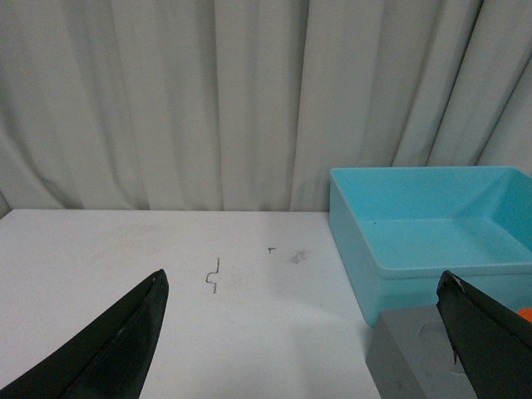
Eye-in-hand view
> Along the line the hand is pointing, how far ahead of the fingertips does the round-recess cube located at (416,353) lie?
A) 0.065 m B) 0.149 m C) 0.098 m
C)
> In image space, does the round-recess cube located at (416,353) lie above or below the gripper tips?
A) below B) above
A)
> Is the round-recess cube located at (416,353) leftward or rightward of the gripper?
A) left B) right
B)
